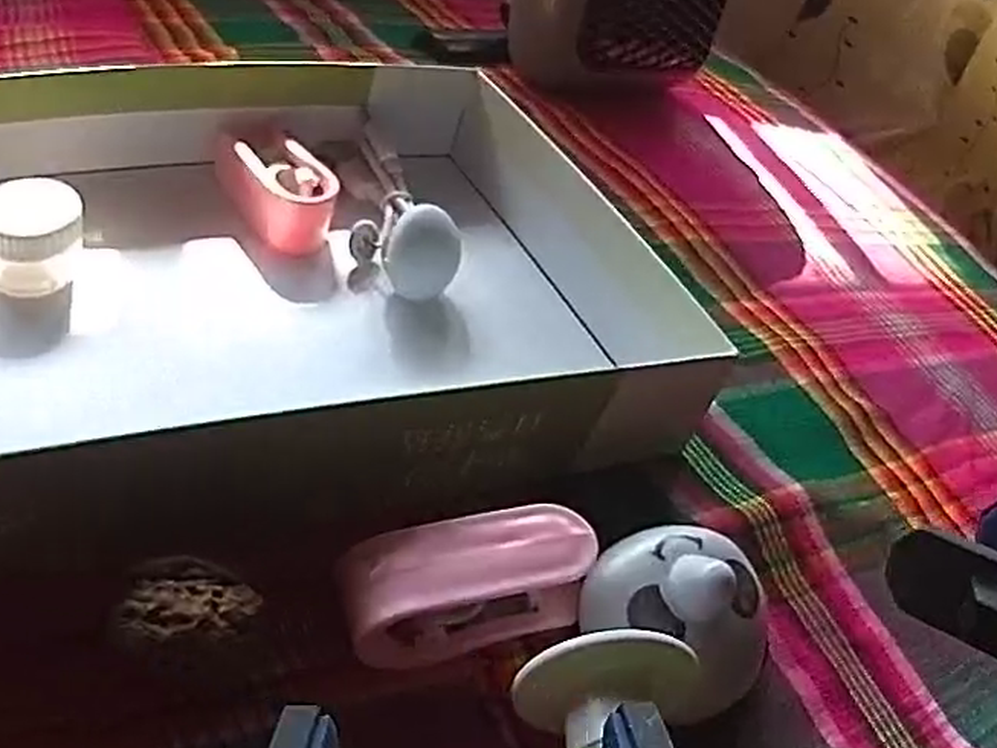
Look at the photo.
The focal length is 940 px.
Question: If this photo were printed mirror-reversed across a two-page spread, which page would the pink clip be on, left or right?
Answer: right

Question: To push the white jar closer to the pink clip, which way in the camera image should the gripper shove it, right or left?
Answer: right

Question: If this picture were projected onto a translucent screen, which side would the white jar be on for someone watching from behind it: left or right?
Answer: right

